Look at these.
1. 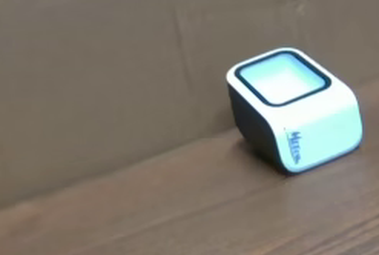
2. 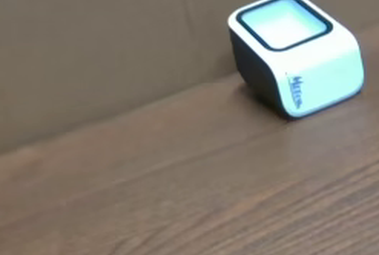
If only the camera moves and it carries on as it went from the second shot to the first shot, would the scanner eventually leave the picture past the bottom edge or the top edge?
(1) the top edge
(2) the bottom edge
2

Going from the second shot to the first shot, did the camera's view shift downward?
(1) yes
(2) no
2

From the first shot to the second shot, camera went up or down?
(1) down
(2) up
1

